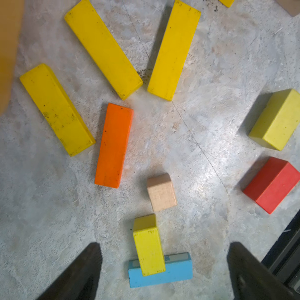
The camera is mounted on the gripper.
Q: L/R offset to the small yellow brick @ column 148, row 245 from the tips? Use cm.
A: left 1.8 cm
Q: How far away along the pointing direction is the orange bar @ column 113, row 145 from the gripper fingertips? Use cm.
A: approx. 11.1 cm
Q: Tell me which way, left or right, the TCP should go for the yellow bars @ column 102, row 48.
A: left
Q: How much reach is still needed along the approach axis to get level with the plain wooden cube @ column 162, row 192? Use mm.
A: approx. 86 mm
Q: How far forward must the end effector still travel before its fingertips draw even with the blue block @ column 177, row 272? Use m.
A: approx. 0.070 m
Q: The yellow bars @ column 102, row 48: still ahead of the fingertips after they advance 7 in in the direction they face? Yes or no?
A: no
